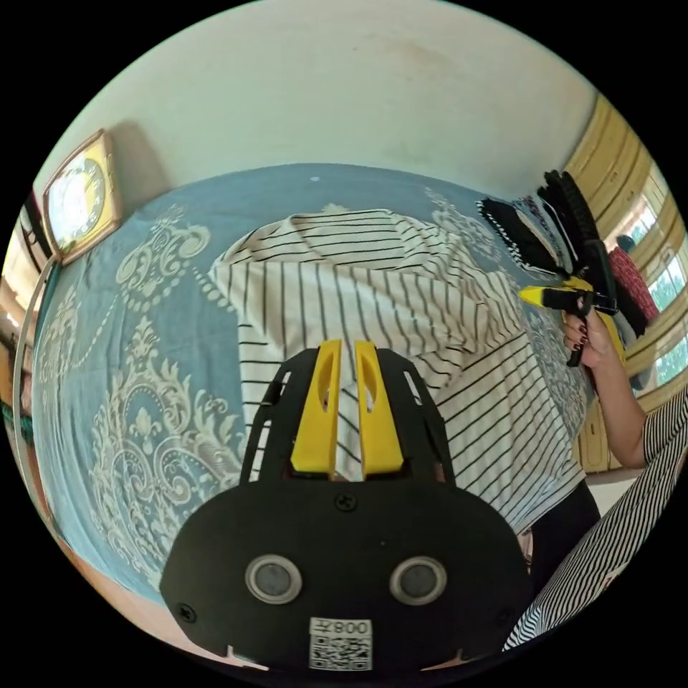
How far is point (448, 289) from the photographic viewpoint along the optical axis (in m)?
0.385

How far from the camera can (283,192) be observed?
45.7 centimetres

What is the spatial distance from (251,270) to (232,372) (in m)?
0.190

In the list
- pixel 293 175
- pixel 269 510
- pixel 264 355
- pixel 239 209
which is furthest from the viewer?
pixel 293 175

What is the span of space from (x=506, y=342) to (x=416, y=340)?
0.836ft

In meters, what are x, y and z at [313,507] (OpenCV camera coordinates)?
(-0.009, 0.044, 0.045)

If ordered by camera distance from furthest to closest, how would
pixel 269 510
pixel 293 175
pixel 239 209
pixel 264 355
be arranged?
pixel 293 175
pixel 239 209
pixel 264 355
pixel 269 510

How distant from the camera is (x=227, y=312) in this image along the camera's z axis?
12.23 inches

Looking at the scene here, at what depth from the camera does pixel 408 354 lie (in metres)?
0.319

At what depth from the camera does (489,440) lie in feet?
0.936

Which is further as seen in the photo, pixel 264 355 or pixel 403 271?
pixel 403 271

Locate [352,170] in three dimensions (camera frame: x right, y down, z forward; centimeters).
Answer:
(2.4, -66.4, 57.1)

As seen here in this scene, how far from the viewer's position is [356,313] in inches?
13.09

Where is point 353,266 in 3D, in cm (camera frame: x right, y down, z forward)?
(1.6, -17.1, 39.0)

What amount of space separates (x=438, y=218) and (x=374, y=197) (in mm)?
227

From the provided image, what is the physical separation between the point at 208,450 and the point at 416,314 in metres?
0.409

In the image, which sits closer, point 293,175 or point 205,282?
point 205,282

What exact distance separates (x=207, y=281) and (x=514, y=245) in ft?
3.357

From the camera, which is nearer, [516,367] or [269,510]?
[269,510]

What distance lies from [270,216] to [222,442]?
490mm

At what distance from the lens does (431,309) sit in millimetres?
362

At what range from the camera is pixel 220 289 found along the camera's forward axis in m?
0.311

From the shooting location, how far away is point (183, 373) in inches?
10.25
